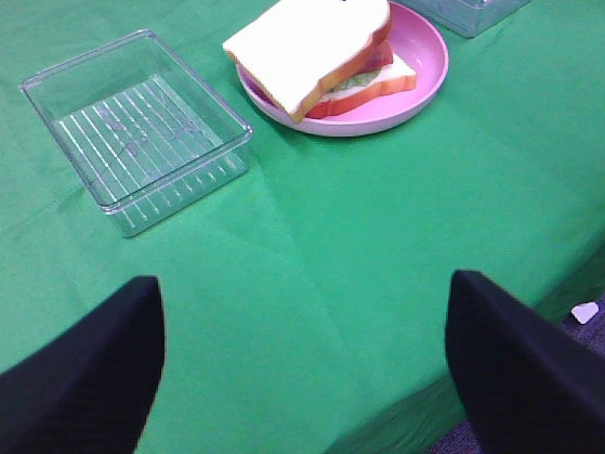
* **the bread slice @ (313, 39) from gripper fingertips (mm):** 381
